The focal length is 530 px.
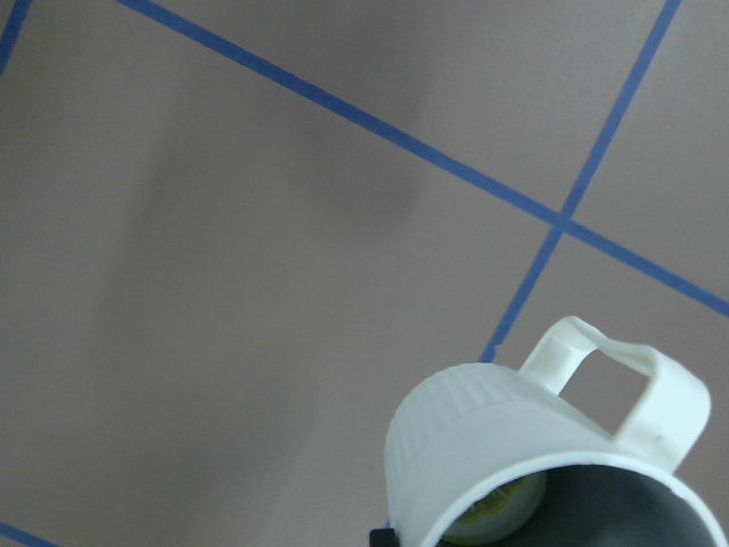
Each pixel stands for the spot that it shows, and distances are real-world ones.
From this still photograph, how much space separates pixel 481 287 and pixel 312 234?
130mm

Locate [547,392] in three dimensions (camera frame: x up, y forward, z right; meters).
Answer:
(-0.042, 0.193, 0.066)

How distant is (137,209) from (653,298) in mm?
384

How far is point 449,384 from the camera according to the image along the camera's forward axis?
0.620 feet

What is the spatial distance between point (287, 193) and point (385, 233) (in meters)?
0.076

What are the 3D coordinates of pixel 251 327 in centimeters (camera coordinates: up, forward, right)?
(-3.7, 38.9, -8.4)

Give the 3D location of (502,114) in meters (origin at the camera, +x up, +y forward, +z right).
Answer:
(0.115, 0.375, 0.098)

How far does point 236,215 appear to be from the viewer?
37.7cm

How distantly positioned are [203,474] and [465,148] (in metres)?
0.311

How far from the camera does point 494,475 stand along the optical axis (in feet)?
0.427

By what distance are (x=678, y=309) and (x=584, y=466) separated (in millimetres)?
271

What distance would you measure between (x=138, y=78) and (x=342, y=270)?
19.2cm

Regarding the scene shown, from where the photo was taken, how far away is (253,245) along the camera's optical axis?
0.381 meters

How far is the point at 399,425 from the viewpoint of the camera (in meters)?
0.187

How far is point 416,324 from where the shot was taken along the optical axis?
39.4 centimetres

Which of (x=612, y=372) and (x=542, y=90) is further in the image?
(x=612, y=372)

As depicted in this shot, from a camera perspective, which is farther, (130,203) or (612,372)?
(612,372)

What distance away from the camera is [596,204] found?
387 mm

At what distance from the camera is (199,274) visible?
38.2 centimetres

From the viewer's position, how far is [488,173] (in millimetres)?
381

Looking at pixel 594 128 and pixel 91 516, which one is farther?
pixel 91 516
